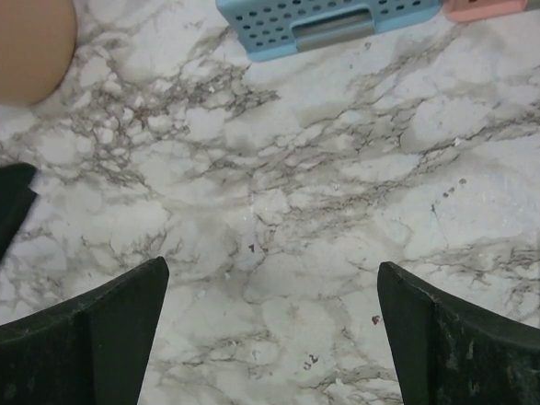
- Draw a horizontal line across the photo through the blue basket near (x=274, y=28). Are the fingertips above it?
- No.
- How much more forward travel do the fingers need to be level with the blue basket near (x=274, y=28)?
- 0.304 metres.
